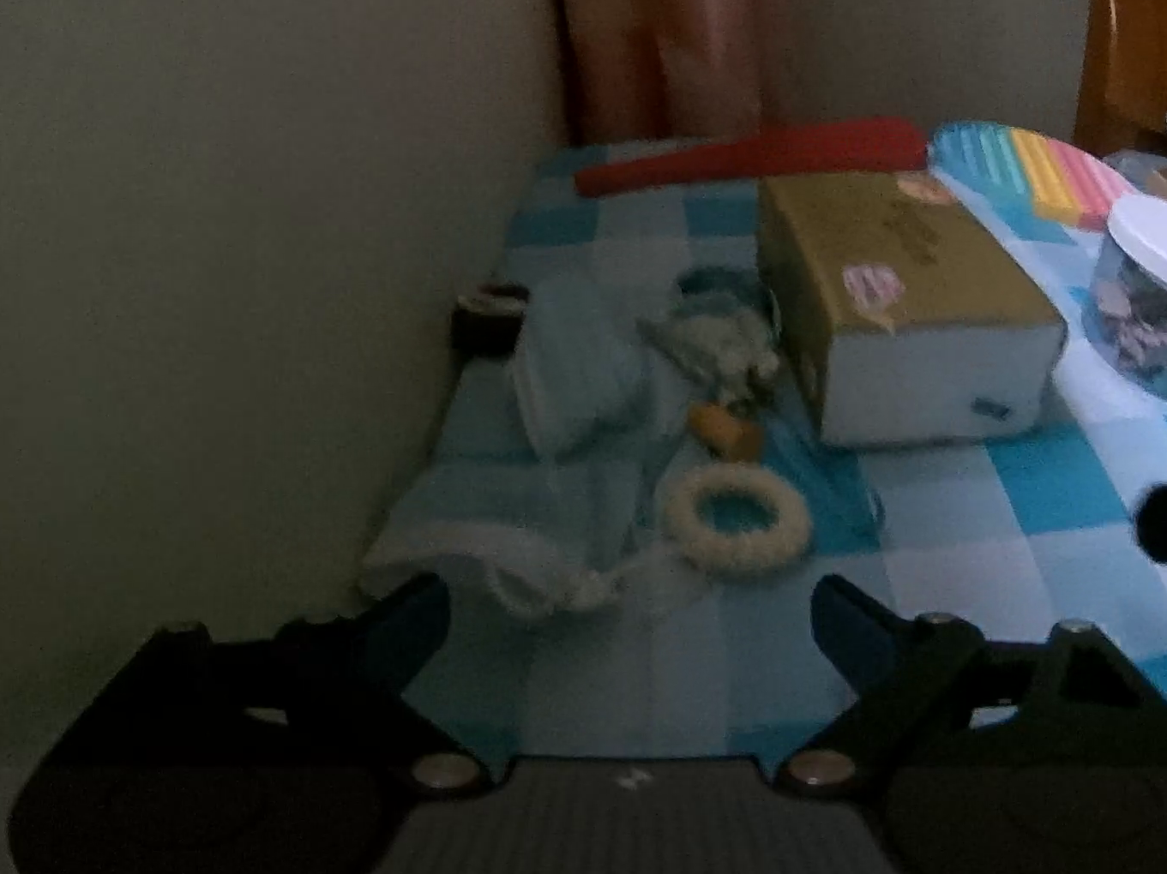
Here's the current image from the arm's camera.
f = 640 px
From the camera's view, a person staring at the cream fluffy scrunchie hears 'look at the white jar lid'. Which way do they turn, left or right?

Right.

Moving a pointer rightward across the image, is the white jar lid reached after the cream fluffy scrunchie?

Yes.

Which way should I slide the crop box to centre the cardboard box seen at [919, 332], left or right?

Right.

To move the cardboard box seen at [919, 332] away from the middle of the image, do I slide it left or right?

Right.

